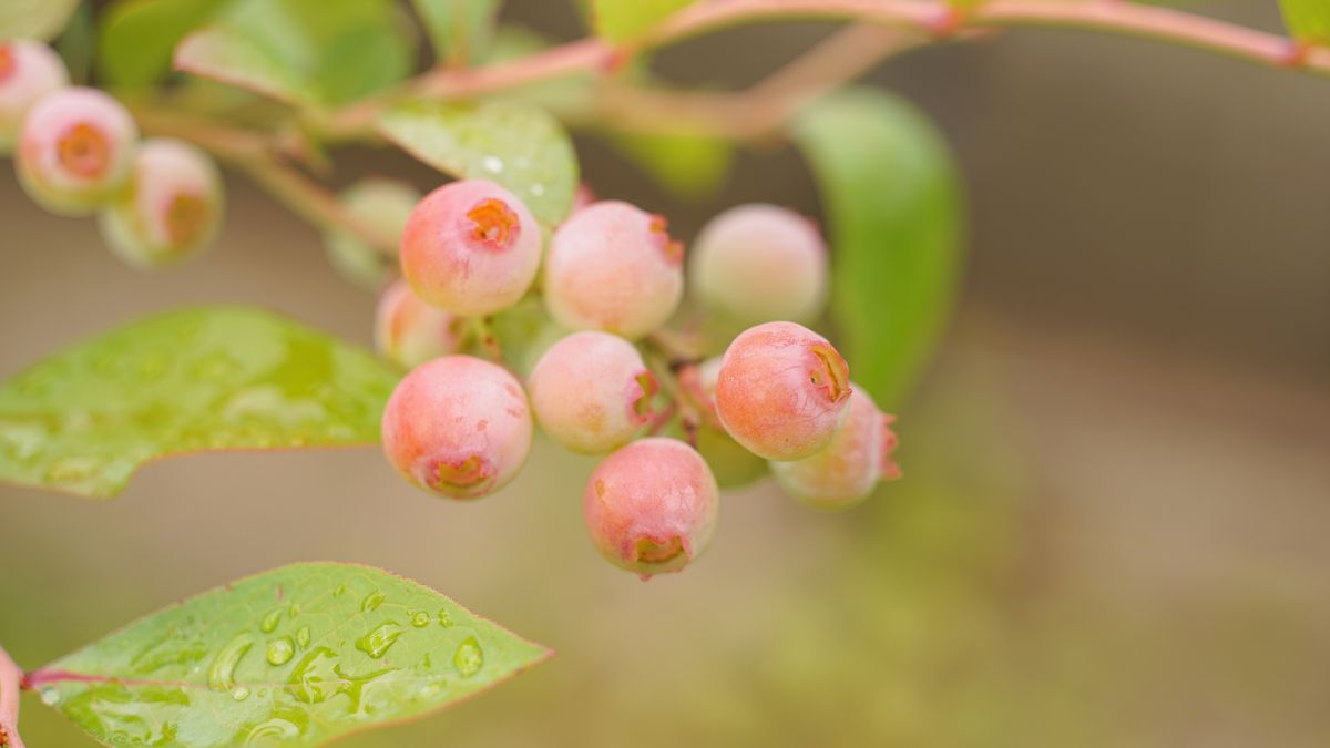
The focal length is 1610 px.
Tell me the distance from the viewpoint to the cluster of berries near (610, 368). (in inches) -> 5
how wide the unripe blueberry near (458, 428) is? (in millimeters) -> 11
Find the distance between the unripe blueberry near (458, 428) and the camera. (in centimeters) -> 12
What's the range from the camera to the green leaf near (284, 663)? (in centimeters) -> 12
